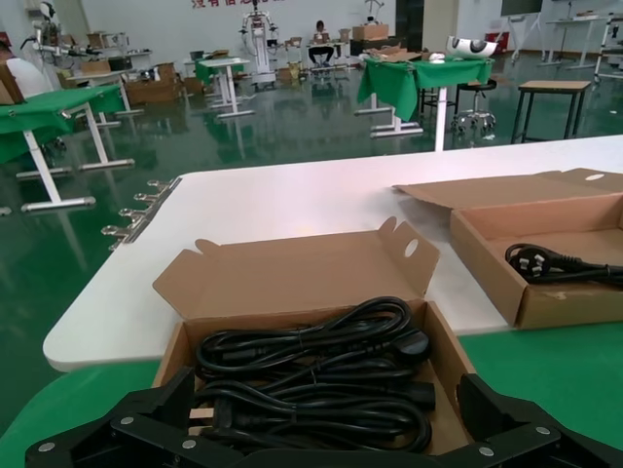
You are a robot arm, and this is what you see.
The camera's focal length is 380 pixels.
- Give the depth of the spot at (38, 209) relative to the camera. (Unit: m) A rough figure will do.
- Close to 2.96 m.
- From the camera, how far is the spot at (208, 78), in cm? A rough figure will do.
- Maybe 559 cm.
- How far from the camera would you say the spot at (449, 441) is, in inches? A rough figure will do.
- 12 in, roughly.
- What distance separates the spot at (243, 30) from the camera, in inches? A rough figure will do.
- That's 247 in.
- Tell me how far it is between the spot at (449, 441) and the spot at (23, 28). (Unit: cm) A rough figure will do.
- It's about 736 cm.
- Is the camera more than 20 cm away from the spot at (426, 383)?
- yes
